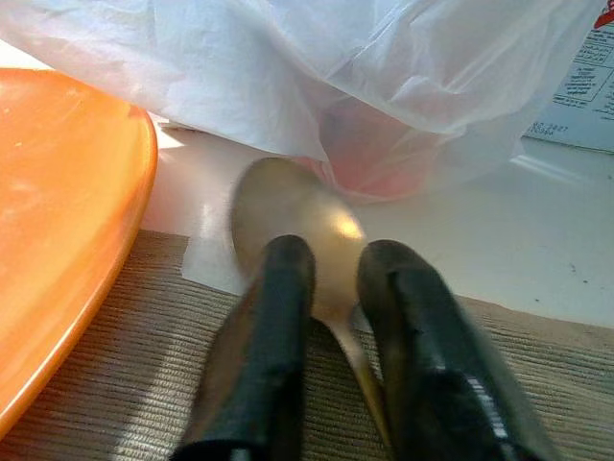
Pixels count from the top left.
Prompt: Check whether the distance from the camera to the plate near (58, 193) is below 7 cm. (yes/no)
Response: no

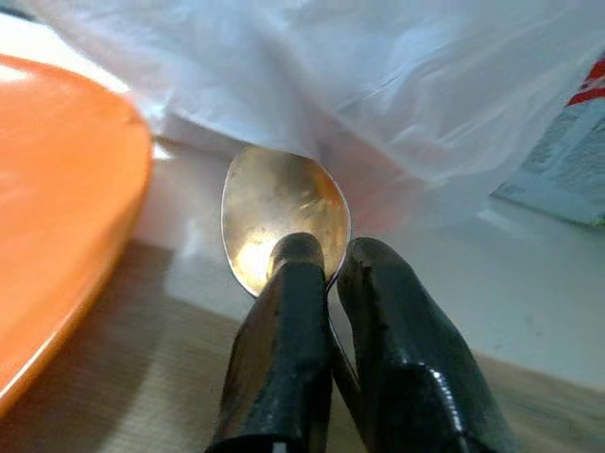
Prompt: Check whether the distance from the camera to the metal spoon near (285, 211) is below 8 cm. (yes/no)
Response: no

